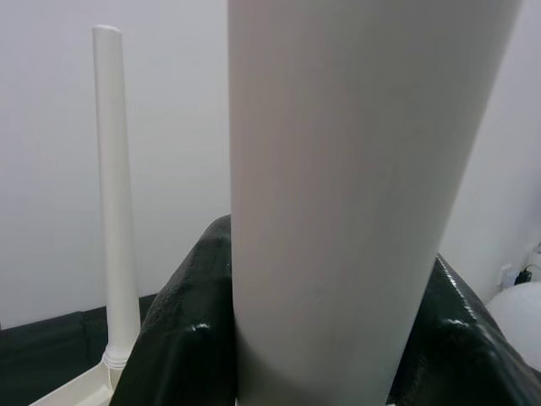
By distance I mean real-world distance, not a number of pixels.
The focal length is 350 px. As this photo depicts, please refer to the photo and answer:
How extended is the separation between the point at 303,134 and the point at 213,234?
28 millimetres

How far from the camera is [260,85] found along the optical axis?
0.060 meters

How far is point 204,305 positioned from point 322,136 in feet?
0.112

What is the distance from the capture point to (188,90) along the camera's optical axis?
49.1 cm

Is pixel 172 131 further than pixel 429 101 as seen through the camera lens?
Yes

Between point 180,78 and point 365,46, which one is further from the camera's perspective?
point 180,78

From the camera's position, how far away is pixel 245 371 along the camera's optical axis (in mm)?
62

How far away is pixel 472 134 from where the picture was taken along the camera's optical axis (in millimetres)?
60

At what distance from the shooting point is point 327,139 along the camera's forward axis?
0.059 m

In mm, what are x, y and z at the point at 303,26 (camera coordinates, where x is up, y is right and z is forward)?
(27, 5, 53)

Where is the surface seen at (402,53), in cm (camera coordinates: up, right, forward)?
(2.3, 2.0, 5.3)

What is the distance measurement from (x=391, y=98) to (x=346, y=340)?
0.040m

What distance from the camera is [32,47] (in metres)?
0.391

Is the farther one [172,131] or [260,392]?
[172,131]

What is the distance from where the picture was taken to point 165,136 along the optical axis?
19.62 inches

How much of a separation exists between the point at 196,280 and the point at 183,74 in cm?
47.3

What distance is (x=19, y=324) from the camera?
46.9 centimetres

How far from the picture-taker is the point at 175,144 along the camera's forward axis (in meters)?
0.511

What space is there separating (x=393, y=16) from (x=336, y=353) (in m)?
0.053

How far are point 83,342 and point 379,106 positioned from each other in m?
0.585

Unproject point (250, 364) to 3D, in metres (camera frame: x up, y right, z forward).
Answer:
(-0.029, -0.004, 0.061)
